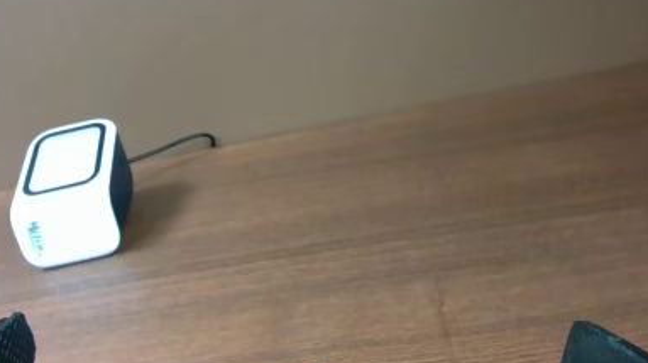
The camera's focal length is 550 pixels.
Operator: For the spot at pixel 83,43 and the spot at pixel 562,179, whose distance to the camera is larger?
Robot: The spot at pixel 83,43 is more distant.
Operator: For the spot at pixel 264,358 and the spot at pixel 418,200, whose distance to the camera is larger?
Robot: The spot at pixel 418,200 is more distant.
Operator: For the spot at pixel 432,200 and the spot at pixel 224,37, whose distance to the camera is larger?
Robot: The spot at pixel 224,37 is more distant.
